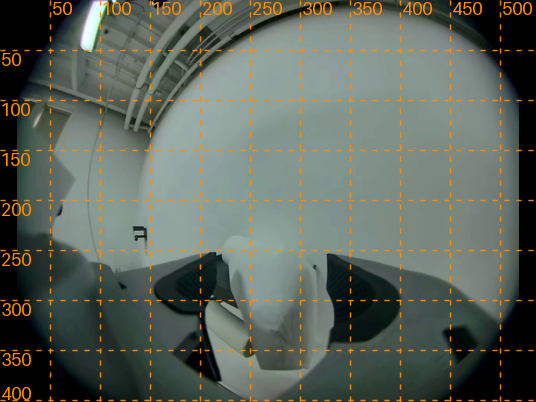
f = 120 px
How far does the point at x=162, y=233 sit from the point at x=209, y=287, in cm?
57.0 cm
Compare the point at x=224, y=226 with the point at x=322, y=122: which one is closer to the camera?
the point at x=322, y=122
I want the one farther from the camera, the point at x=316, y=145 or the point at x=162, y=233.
the point at x=162, y=233
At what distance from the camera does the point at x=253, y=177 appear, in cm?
20.9 cm
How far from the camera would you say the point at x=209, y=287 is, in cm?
7.1 cm
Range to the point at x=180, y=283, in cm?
4.2 cm
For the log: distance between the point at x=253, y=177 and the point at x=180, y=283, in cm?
18.6 cm
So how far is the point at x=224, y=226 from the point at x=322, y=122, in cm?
26.0 cm
